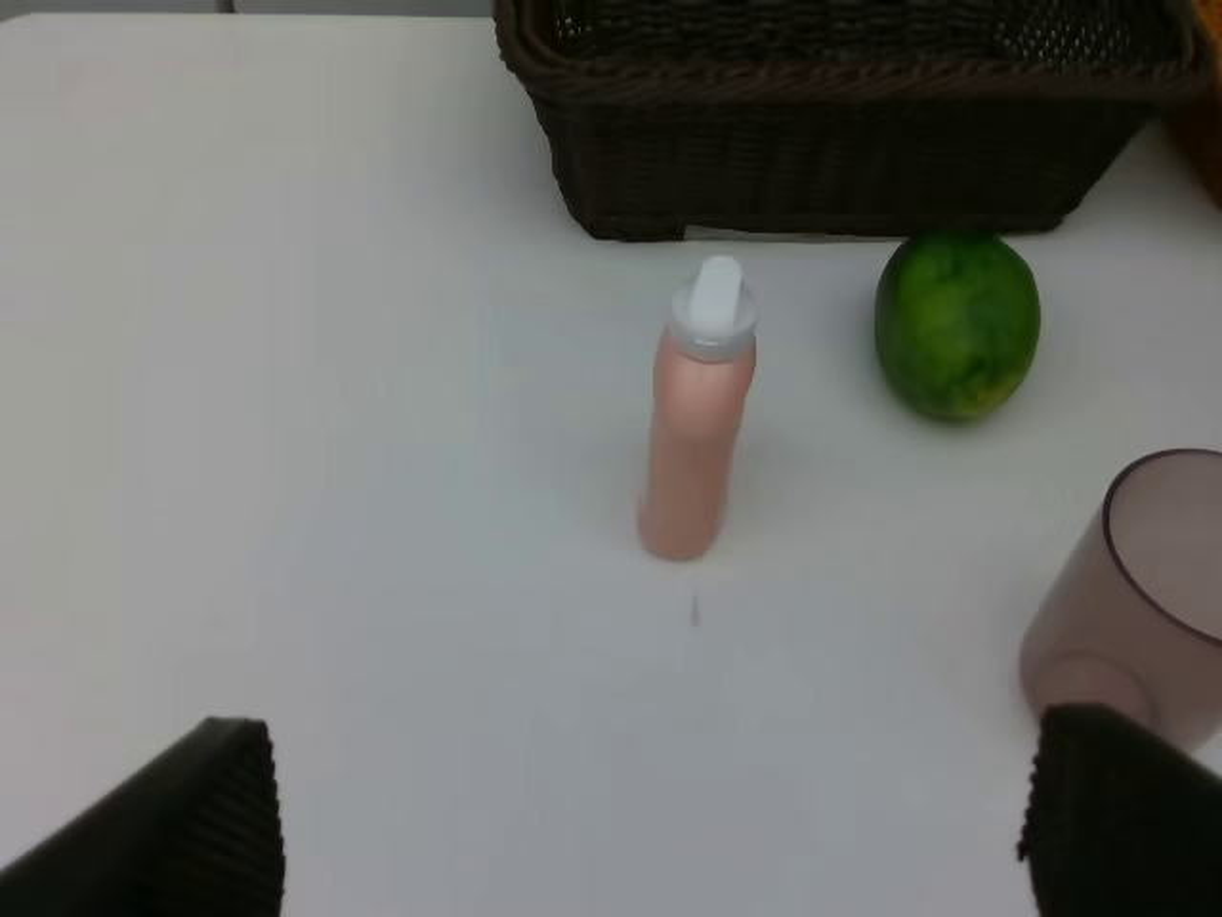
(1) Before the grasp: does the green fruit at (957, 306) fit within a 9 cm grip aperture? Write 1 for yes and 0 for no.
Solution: 1
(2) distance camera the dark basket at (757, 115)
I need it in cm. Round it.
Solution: 47 cm.
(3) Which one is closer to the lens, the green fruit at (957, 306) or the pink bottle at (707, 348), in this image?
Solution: Closer: the pink bottle
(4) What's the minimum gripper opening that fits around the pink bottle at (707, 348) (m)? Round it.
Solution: roughly 0.03 m
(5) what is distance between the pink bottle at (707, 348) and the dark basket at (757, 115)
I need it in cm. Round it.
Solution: Close to 16 cm.
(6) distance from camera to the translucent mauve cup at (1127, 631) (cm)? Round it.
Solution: Roughly 33 cm.
